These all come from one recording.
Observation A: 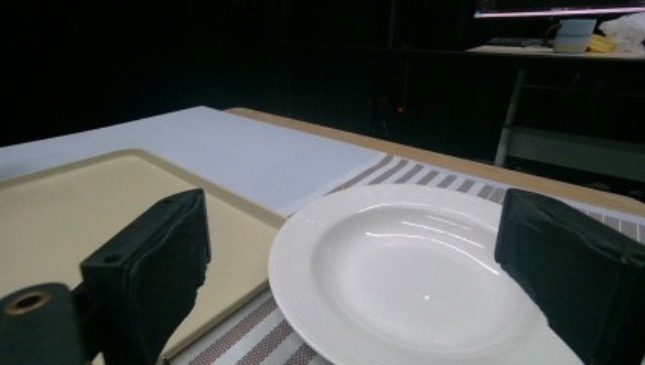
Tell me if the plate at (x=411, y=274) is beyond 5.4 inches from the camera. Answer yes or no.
yes
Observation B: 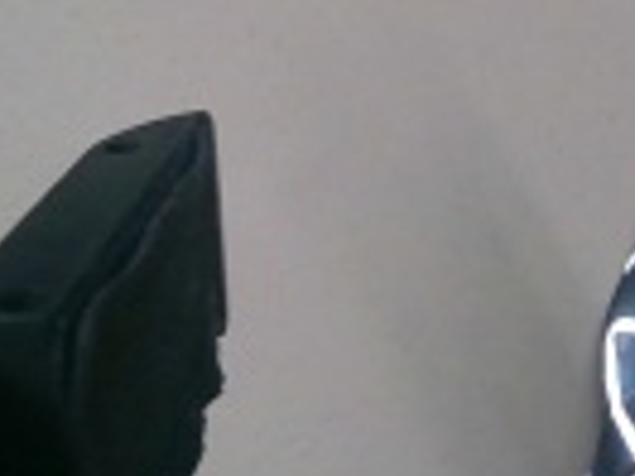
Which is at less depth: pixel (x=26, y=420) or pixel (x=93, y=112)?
pixel (x=26, y=420)
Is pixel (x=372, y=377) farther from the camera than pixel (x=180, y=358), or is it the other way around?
pixel (x=372, y=377)
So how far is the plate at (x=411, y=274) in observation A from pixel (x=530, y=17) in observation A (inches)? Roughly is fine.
59
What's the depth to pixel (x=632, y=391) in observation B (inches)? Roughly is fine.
6
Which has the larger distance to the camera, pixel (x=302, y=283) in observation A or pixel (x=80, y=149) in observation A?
pixel (x=80, y=149) in observation A
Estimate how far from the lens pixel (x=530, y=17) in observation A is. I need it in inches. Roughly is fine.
52
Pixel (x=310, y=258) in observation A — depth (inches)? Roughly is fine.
10
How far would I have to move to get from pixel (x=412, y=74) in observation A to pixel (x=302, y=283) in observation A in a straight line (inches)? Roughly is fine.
69
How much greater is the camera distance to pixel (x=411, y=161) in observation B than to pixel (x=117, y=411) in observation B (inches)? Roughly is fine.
4
